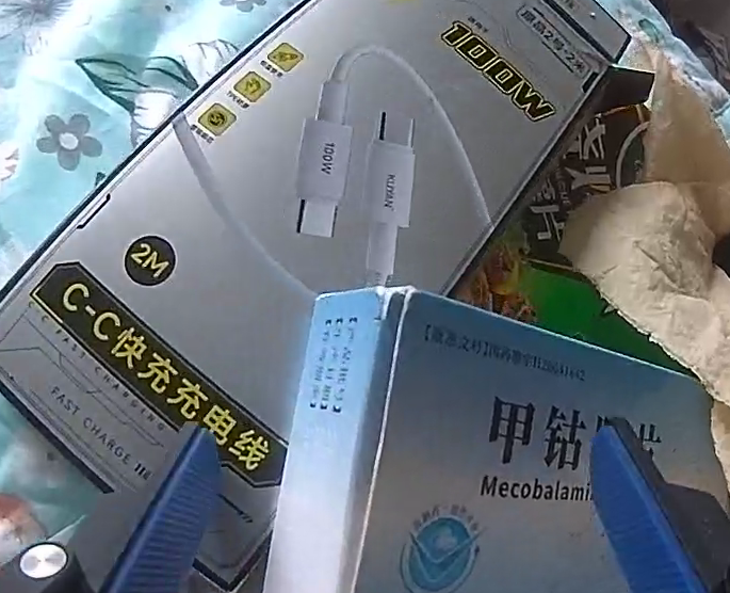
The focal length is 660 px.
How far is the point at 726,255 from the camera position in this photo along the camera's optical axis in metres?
0.211

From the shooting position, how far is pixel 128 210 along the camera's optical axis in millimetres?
138

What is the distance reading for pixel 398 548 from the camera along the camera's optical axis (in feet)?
0.332

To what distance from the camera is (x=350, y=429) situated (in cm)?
10.6

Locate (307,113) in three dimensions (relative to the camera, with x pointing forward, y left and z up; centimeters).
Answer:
(15.3, 1.4, 4.4)

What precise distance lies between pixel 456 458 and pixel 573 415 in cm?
3.1

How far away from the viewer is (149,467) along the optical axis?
123 millimetres

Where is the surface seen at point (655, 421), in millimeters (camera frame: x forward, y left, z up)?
(142, -68, -30)

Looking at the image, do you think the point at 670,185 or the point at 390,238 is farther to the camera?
the point at 670,185

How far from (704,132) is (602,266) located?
6.5 cm

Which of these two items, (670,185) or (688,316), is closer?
(688,316)

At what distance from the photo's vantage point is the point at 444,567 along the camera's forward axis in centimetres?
10.6

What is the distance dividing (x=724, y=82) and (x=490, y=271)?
152.1 cm

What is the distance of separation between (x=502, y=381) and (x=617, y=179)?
138mm

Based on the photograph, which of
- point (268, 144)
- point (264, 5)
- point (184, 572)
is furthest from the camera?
point (264, 5)

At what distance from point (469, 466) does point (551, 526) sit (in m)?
0.028

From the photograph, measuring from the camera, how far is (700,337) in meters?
0.163

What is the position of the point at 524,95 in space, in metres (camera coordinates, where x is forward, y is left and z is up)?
(0.173, -0.044, 0.056)

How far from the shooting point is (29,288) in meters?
0.128

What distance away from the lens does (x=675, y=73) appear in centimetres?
18.9

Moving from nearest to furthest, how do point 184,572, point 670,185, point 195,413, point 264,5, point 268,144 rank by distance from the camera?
point 184,572
point 195,413
point 268,144
point 670,185
point 264,5

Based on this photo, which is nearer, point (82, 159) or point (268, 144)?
point (268, 144)

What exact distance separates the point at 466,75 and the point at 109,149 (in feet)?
0.336
